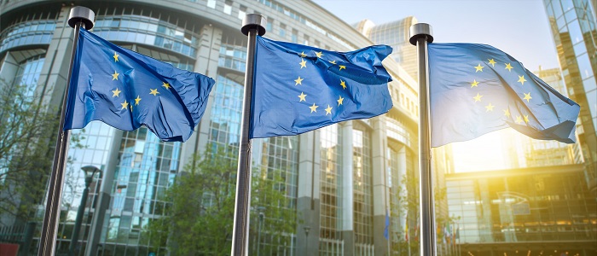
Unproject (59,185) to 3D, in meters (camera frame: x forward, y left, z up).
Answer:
(8.79, 4.69, -1.13)

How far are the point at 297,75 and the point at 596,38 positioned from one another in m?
50.7

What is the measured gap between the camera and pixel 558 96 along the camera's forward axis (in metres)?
10.5

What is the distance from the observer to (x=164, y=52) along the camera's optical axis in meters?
54.0

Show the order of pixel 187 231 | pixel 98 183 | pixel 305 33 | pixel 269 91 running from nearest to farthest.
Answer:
pixel 269 91, pixel 187 231, pixel 98 183, pixel 305 33

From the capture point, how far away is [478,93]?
10.8m

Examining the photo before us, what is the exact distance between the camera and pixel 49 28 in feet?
175

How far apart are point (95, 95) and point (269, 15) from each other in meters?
54.4

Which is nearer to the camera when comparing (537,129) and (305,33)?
(537,129)

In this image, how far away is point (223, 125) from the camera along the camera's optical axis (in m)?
55.0

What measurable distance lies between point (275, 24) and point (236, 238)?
186ft

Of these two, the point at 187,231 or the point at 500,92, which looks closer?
the point at 500,92

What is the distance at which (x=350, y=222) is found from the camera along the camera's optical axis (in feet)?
217

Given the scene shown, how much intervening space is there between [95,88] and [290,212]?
1432 inches

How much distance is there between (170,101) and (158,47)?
45.2m

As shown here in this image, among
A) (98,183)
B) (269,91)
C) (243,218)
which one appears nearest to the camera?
(243,218)

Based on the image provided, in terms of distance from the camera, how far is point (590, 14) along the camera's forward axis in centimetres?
4894

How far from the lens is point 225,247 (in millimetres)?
34844

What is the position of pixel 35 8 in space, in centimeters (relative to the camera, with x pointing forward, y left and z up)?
(5469, 3206, 1450)

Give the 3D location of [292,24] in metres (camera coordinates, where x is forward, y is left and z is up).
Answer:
(65.25, 0.81, 15.07)

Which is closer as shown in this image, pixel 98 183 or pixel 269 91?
pixel 269 91

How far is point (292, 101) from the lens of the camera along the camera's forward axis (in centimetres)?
1027

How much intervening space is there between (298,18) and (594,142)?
41366mm
